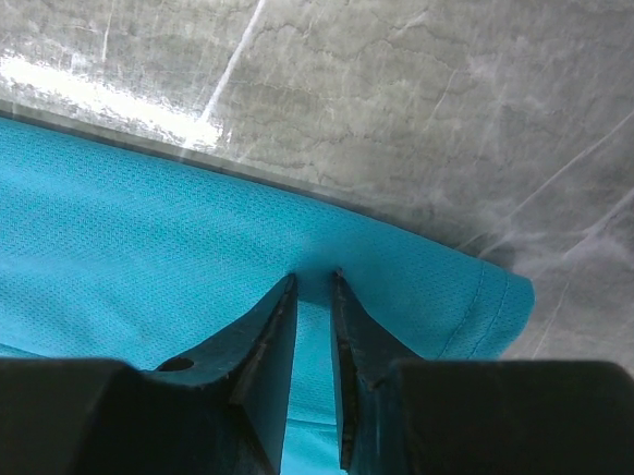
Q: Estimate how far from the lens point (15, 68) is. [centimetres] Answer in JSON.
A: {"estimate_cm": 12.2}
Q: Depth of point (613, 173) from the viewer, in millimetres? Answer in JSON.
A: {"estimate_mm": 120}
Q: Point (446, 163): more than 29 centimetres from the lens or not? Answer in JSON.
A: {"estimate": false}
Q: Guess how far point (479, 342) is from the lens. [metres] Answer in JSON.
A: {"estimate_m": 0.143}
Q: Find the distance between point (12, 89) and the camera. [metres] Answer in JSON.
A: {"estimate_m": 0.126}
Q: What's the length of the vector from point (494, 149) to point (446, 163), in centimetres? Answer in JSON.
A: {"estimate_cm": 1.4}
